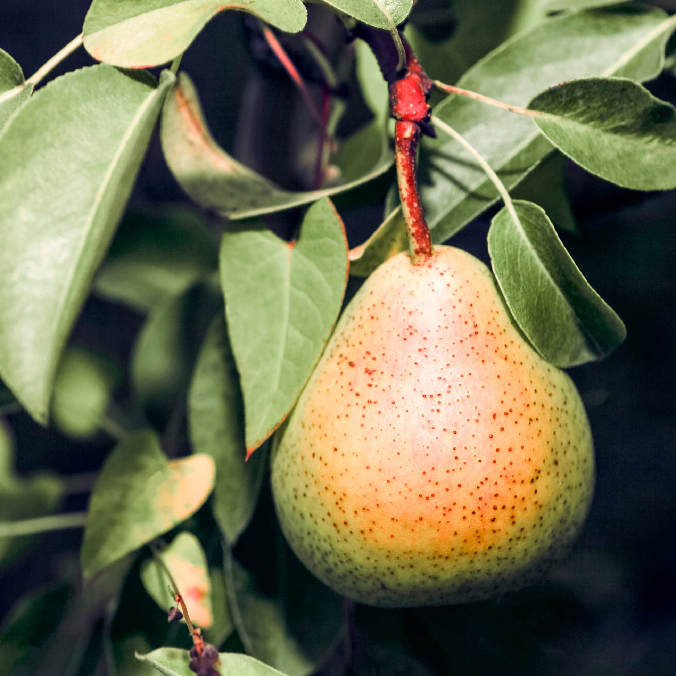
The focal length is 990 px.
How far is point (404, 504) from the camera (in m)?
0.211
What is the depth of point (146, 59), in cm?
20.0
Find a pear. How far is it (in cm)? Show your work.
Pixel: (431, 446)
Edges: (420, 603), (445, 246)
Apparent span = sqrt((445 - 420)^2 + (603 - 246)^2) = 358 px
Actual span ≈ 7.9 cm
Depth = focal length * actual span / apparent span = 990 * 7.9 / 358 = 21.8 cm
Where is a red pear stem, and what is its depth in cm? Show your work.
Pixel: (410, 190)
Edges: (401, 120), (421, 264)
Apparent span = sqrt((421 - 401)^2 + (264 - 120)^2) = 145 px
Actual span ≈ 3.2 cm
Depth = focal length * actual span / apparent span = 990 * 3.2 / 145 = 21.8 cm
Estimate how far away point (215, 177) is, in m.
0.253
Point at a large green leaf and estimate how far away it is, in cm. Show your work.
Pixel: (281, 310)
Edges: (250, 450), (315, 203)
Apparent span = sqrt((315 - 250)^2 + (450 - 203)^2) = 255 px
Actual span ≈ 5.9 cm
Depth = focal length * actual span / apparent span = 990 * 5.9 / 255 = 22.9 cm
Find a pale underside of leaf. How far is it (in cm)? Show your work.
Pixel: (228, 172)
Edges: (163, 144), (380, 174)
Apparent span = sqrt((380 - 163)^2 + (174 - 144)^2) = 219 px
Actual span ≈ 5.6 cm
Depth = focal length * actual span / apparent span = 990 * 5.6 / 219 = 25.3 cm
